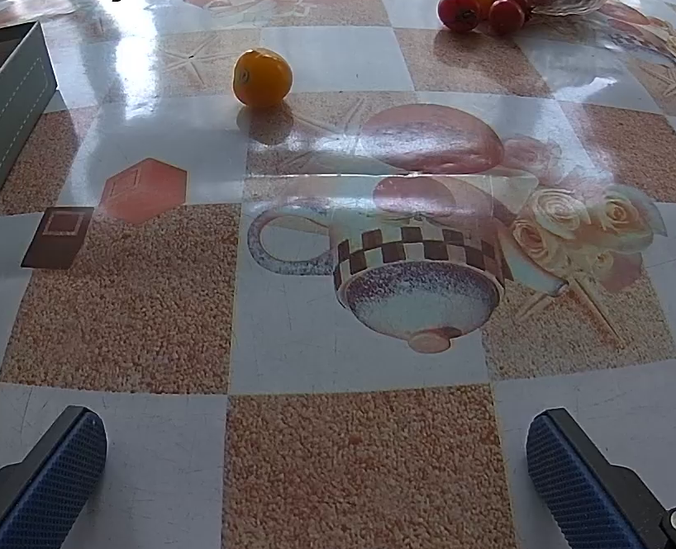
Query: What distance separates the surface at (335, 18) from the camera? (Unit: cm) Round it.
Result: 24 cm.
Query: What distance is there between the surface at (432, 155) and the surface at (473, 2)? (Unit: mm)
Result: 114 mm.
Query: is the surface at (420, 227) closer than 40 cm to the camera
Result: Yes.
